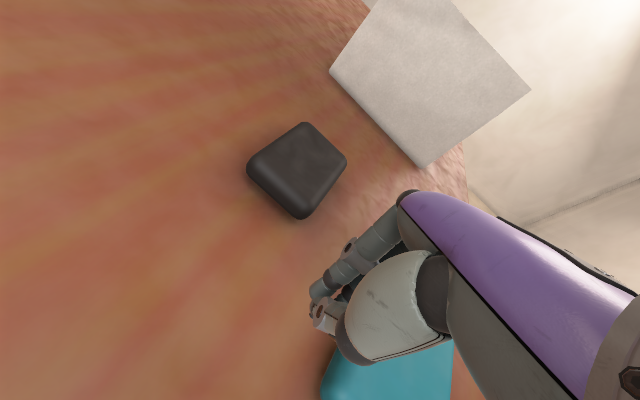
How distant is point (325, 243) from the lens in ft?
0.890

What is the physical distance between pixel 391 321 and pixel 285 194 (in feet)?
0.580

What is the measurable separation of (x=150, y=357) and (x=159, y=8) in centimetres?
37.2

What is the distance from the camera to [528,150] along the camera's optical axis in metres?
2.518

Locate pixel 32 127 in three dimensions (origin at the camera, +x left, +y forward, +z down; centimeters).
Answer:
(19.2, 17.5, -4.8)

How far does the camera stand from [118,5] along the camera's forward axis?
27.9cm

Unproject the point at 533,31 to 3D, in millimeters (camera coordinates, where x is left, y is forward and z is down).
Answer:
(-1658, 2041, -1309)

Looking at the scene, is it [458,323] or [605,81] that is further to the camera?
[605,81]

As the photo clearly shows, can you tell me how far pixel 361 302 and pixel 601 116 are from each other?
10.545ft

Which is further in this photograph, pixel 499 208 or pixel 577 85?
pixel 499 208

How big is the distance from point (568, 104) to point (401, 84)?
270.5 centimetres

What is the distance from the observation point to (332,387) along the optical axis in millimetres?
177

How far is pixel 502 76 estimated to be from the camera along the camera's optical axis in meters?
0.392

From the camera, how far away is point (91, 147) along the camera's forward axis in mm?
190

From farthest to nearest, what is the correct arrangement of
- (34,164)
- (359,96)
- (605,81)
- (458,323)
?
1. (605,81)
2. (359,96)
3. (34,164)
4. (458,323)

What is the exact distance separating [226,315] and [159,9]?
358 millimetres

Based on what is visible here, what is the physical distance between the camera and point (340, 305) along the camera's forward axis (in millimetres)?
128

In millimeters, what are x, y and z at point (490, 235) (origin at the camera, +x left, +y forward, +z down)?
(-47, 72, 10)

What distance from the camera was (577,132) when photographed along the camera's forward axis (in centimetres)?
230.4

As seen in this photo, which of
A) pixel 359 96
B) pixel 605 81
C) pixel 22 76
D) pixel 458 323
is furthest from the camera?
pixel 605 81

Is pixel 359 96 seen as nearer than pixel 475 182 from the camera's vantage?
Yes

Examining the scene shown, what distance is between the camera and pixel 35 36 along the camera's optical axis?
0.686 feet

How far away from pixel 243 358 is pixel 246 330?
17 mm
